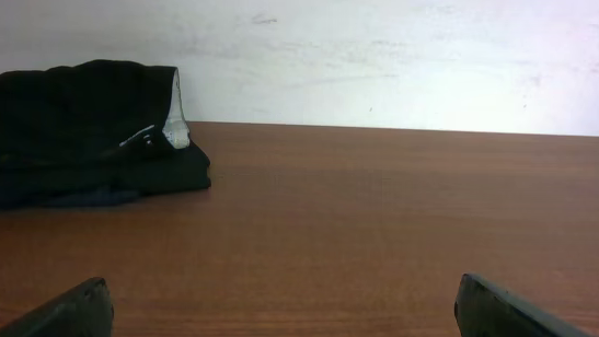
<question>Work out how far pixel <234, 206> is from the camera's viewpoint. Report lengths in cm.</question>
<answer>41.2 centimeters.</answer>
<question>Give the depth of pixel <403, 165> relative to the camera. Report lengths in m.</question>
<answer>0.518 meters.</answer>
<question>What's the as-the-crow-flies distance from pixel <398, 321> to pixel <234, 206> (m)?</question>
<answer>0.213 meters.</answer>
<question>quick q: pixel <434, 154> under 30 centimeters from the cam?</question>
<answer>No.</answer>
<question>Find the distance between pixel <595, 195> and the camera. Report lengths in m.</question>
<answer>0.474 meters.</answer>
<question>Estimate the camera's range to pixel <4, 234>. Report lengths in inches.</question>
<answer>13.7 inches.</answer>
